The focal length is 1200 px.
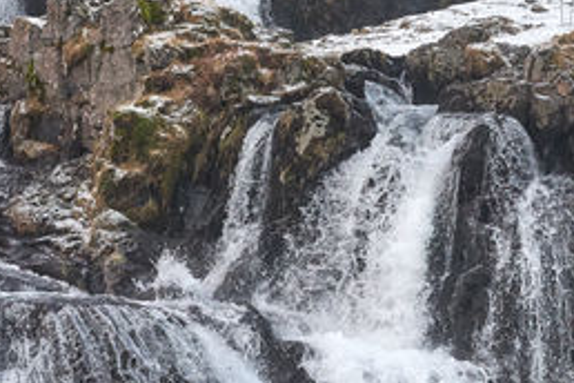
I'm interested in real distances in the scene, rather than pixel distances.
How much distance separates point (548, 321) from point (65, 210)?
9269 millimetres

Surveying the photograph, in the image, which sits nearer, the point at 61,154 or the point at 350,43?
the point at 61,154

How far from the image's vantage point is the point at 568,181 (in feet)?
71.1

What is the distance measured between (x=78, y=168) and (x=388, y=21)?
21.1 m

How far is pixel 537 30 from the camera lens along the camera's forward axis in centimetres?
3354

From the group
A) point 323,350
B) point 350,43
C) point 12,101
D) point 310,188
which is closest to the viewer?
point 323,350

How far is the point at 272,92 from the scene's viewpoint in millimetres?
23640

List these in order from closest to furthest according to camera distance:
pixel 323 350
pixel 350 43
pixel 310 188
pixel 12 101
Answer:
pixel 323 350, pixel 310 188, pixel 12 101, pixel 350 43

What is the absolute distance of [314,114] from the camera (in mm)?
22478

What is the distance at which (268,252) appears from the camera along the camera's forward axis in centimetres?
2169

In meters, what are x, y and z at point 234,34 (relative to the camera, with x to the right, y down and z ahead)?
(-1.12, -3.37, 25.65)

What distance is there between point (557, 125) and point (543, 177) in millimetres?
1153

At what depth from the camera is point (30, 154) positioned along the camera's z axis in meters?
25.0

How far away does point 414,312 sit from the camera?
66.7 feet

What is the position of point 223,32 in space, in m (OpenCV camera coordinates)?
(-1.35, -3.38, 25.39)

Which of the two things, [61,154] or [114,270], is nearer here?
[114,270]

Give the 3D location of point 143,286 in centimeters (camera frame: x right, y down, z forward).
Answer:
(-251, 165, 2107)

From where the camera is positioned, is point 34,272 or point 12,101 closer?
point 34,272

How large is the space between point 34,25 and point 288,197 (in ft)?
28.0

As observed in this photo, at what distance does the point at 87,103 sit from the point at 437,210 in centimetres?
810

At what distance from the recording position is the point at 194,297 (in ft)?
69.1

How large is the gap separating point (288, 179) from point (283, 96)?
211cm

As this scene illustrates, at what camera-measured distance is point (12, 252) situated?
70.3 ft
